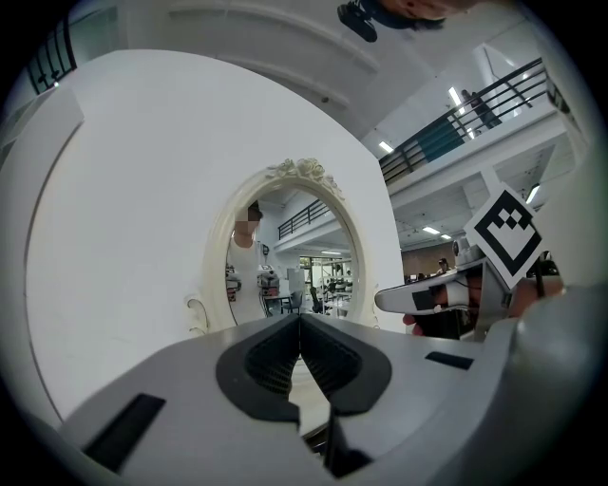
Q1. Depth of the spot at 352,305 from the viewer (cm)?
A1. 48.8 cm

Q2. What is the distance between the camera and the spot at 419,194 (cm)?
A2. 214.2 cm

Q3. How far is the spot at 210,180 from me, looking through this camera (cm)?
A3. 31.0 cm

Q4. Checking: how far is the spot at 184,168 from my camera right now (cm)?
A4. 28.2 cm

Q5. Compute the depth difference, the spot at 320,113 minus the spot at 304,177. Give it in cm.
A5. 27.9 cm

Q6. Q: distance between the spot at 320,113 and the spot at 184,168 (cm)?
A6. 88.6 cm

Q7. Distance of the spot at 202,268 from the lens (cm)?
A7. 26.8 cm

